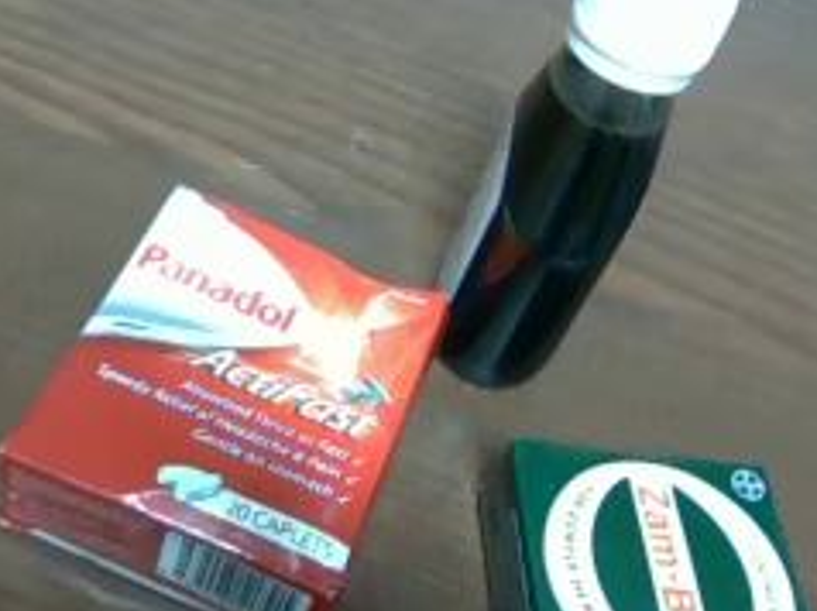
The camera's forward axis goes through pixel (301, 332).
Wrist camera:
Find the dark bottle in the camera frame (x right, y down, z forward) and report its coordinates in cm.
5.7, -3.2, 24.1
